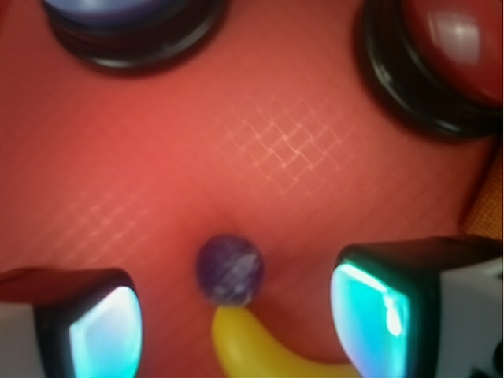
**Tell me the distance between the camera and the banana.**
0.089 metres

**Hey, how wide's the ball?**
0.023 metres

